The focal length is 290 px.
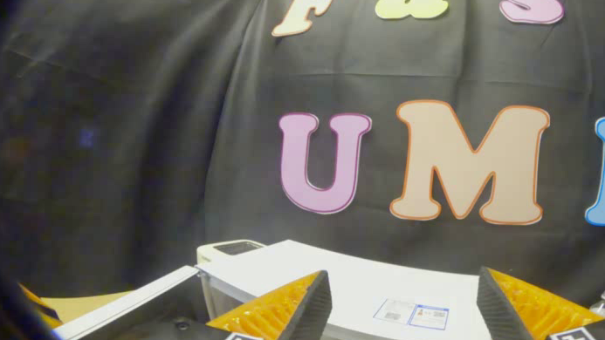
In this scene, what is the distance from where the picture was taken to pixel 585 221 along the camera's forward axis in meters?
0.40

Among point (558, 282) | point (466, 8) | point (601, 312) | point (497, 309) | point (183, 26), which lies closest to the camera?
point (497, 309)

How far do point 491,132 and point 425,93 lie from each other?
202 mm

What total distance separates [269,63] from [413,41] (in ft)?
1.68

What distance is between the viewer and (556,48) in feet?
1.41

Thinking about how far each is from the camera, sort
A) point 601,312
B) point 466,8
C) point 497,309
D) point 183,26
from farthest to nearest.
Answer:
point 183,26 → point 466,8 → point 601,312 → point 497,309

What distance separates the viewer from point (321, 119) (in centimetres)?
79.9

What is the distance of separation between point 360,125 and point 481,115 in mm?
316

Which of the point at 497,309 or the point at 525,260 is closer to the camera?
the point at 497,309

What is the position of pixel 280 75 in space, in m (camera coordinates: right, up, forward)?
(-0.091, 0.354, 0.905)

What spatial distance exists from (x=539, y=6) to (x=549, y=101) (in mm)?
351

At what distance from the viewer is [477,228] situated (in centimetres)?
55.8

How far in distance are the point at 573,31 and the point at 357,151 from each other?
0.74 metres

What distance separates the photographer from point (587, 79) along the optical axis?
1.262 feet

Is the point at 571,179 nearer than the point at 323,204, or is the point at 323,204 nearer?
the point at 571,179

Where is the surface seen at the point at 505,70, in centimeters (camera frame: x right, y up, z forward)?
(48.6, 29.0, 51.7)

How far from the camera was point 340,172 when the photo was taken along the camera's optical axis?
2.483 feet

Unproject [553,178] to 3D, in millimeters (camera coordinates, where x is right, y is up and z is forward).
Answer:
(572, -32, 455)

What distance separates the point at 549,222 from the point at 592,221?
129 millimetres

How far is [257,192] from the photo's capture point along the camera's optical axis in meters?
0.92

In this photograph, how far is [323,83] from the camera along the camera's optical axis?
31.79 inches

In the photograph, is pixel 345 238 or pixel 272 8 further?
pixel 272 8

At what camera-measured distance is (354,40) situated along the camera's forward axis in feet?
2.49
